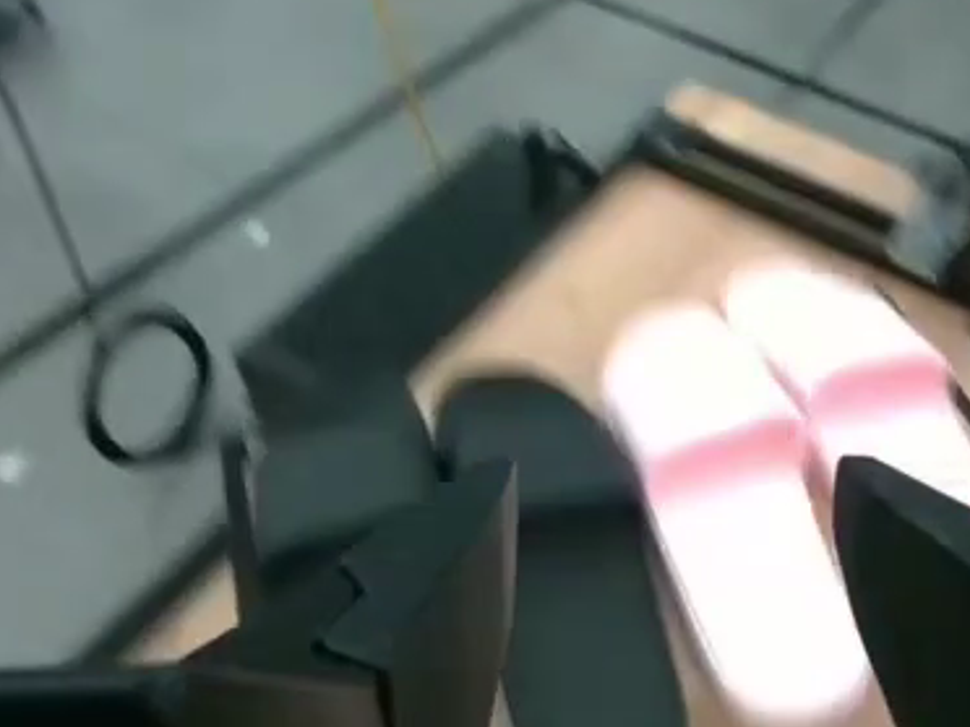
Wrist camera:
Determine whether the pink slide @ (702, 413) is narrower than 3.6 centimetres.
no

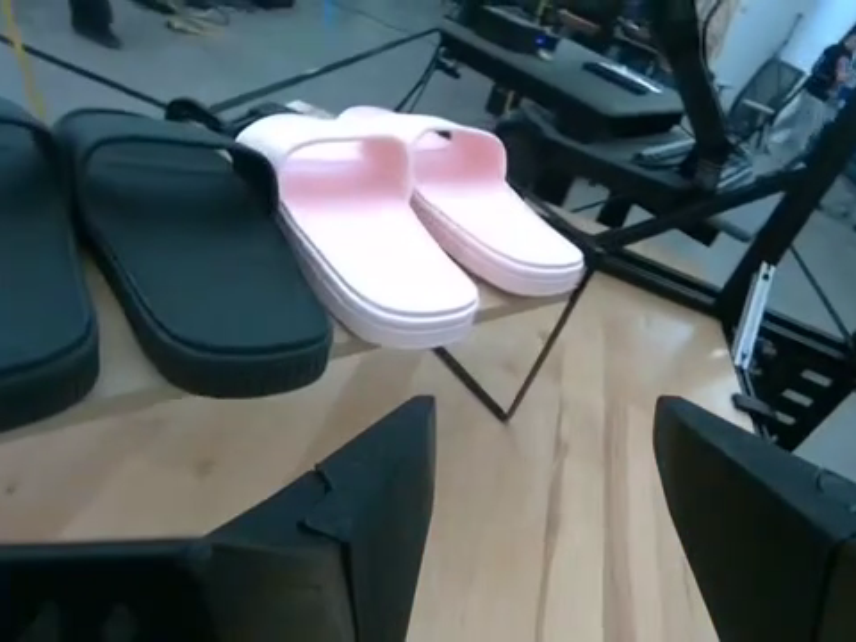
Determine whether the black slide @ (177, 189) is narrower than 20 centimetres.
yes

